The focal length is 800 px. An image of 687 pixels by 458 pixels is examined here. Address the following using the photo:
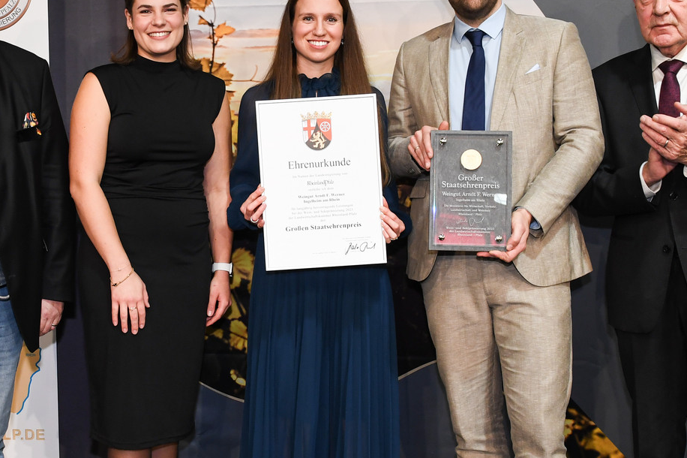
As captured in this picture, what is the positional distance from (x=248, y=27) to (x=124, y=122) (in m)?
0.93

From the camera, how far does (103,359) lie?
2.32 meters

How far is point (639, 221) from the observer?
2.58m

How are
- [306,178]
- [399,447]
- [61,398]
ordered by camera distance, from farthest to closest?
[61,398]
[399,447]
[306,178]

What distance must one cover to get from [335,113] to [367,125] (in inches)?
3.8

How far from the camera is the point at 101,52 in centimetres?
322

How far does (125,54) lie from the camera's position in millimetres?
2374

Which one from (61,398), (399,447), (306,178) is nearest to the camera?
(306,178)

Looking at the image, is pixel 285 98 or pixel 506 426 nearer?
pixel 285 98

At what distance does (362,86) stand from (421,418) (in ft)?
4.69

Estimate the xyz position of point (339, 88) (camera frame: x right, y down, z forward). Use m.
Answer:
(-0.02, -0.42, 2.44)

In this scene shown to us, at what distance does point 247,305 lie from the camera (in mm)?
3149

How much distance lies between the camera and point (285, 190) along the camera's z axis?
2.30m

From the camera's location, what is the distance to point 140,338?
2.32 m

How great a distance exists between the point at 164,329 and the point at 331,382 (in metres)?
0.53

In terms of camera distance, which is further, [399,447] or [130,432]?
[399,447]

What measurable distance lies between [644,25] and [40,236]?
1.95m

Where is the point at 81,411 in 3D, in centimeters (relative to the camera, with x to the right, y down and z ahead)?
(-112, 78, 331)

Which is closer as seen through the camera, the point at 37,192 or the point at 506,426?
the point at 37,192

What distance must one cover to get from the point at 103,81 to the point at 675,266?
1.80 meters

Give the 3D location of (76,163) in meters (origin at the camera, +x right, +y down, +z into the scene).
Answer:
(-0.78, -0.19, 2.27)

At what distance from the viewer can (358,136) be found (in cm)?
232

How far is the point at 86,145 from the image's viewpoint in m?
2.25
